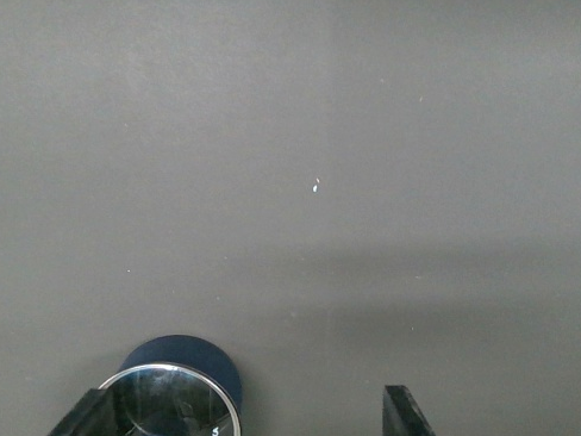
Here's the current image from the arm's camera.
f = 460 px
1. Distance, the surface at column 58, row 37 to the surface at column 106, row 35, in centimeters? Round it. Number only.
5
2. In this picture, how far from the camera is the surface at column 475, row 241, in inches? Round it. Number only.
21
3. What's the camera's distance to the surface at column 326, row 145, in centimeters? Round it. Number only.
52
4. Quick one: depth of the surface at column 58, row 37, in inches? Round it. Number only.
19
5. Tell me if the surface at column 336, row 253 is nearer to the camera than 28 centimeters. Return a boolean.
false
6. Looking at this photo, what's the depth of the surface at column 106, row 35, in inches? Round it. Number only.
19
